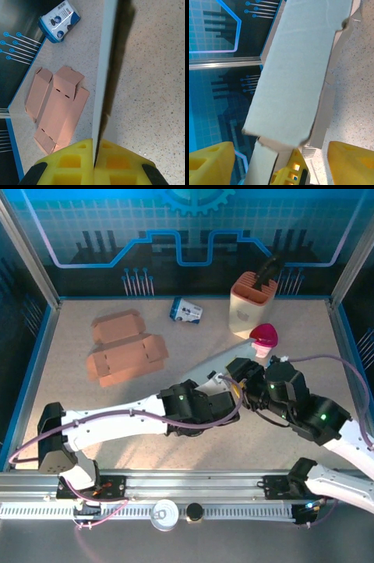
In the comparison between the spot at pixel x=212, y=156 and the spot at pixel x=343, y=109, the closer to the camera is the spot at pixel x=212, y=156.
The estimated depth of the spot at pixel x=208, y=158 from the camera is 0.07m.
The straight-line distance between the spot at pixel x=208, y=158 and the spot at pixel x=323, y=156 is 0.51m.
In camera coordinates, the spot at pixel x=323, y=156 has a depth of 0.51m.
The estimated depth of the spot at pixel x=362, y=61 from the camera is 0.34m.
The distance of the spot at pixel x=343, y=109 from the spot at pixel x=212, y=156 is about 0.39m.
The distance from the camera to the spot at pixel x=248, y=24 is 0.71m.
